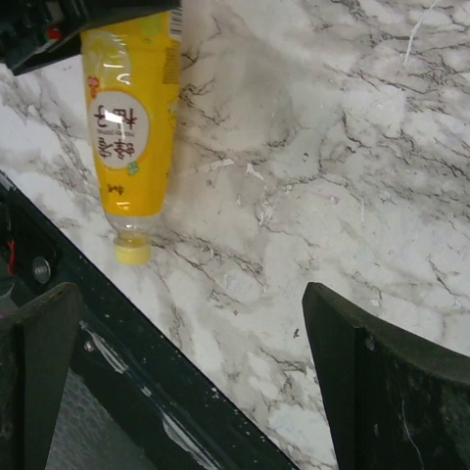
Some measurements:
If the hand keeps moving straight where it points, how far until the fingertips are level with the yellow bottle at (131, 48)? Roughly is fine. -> I'd say 17 cm.
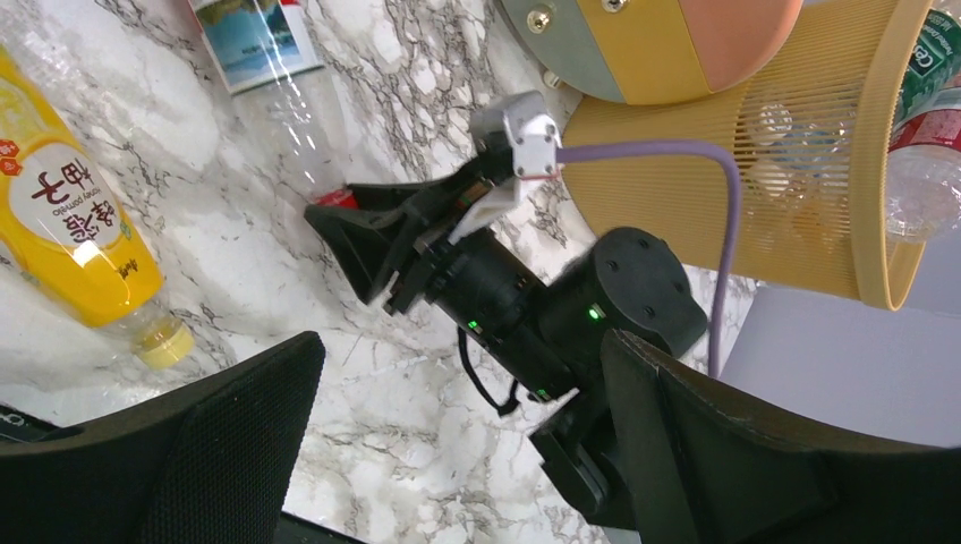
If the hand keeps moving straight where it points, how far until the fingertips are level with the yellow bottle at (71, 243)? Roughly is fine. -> I'd say 9 cm.
